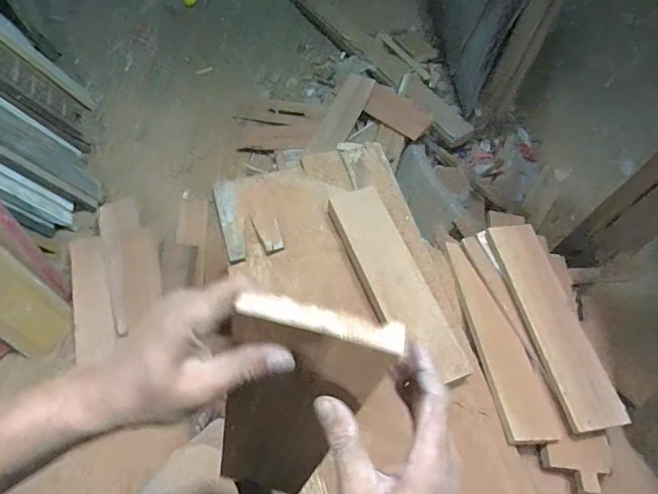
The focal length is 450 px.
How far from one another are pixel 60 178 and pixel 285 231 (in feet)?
3.598

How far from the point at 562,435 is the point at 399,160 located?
1142mm

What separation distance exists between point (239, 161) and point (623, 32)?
5.638 ft

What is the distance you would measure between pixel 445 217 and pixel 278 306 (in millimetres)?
1461

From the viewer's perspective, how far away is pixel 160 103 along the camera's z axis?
6.394ft

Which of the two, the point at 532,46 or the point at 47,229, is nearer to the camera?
the point at 532,46

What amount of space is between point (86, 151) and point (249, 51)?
0.890 meters

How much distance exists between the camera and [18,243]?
4.511 feet

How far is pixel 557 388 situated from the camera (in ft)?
2.787

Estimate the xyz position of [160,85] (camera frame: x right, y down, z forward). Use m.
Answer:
(-0.748, -0.716, 2.007)

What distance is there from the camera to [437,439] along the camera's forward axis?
0.286 m

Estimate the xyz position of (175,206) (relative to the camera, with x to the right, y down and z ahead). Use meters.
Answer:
(-0.582, -0.154, 1.720)

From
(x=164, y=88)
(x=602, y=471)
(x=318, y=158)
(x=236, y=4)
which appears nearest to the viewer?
(x=602, y=471)

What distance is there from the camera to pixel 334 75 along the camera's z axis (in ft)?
6.671

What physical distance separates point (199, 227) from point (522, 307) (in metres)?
1.154

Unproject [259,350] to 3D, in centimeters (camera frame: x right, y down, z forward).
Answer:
(-4.5, 6.6, 29.0)

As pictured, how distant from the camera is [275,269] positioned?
954 millimetres

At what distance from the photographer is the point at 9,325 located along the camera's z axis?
1376 mm

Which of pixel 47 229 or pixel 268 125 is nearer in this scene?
pixel 47 229

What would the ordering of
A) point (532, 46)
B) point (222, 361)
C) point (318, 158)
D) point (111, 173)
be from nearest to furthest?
1. point (222, 361)
2. point (318, 158)
3. point (532, 46)
4. point (111, 173)

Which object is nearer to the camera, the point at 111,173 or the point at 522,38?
the point at 522,38

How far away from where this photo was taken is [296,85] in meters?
2.037

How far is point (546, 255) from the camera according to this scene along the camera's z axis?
1.034 m
